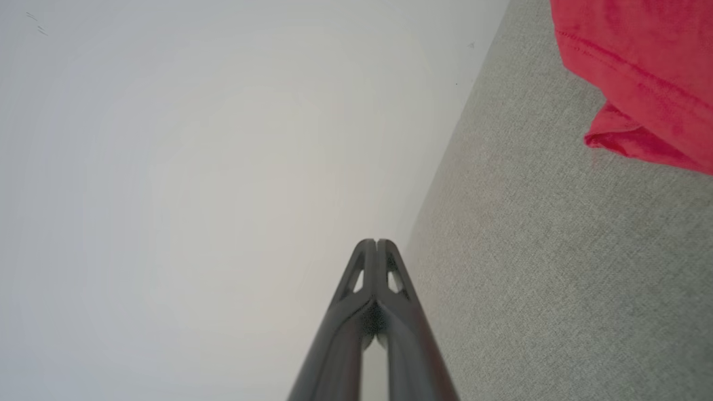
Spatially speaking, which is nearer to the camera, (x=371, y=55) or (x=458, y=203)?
(x=458, y=203)

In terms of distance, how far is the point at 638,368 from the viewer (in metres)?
0.127

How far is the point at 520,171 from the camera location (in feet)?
0.756

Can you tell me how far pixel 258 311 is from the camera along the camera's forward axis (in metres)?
0.743

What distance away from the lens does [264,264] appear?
2.329ft

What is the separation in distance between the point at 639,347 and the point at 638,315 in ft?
0.044

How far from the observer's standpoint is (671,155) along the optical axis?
130mm

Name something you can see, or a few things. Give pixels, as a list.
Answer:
- garment [685,69]

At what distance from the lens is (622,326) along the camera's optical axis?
0.450ft

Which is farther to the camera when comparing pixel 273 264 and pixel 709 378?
pixel 273 264

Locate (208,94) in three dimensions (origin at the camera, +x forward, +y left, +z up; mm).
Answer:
(550, 235, 168)

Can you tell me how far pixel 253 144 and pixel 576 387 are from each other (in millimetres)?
562

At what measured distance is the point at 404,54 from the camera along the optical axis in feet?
1.926

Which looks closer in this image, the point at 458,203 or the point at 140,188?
the point at 458,203

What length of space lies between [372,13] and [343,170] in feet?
0.915

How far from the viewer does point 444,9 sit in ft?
1.756

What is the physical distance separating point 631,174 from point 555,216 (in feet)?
0.157

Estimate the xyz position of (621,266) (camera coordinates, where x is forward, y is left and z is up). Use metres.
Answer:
(0.144, -0.122, -0.030)
